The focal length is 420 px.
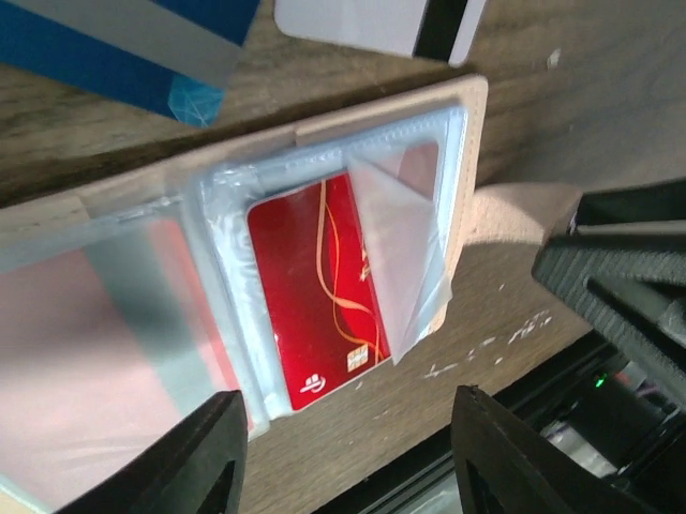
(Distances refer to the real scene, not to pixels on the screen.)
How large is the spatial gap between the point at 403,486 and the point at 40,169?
299mm

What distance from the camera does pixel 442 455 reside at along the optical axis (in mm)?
305

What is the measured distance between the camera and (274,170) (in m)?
0.090

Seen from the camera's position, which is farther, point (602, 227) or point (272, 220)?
point (602, 227)

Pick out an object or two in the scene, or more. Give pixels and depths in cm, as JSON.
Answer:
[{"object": "red card", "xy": [316, 289], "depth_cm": 11.7}]

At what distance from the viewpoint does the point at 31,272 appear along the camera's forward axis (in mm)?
75

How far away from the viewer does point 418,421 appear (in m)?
0.243

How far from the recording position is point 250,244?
9.7 centimetres

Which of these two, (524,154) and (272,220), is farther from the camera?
(524,154)

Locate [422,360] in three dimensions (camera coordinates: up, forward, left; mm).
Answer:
(-47, 199, -36)

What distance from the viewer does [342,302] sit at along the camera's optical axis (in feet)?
0.414

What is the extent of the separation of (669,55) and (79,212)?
20.7cm

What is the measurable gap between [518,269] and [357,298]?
0.343ft

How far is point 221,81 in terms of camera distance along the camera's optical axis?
79 mm

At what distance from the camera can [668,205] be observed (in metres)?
0.132

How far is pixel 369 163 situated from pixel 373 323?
0.060 m

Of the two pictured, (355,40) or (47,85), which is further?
(355,40)

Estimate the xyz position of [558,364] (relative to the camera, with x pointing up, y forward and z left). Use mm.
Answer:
(-85, 339, -172)
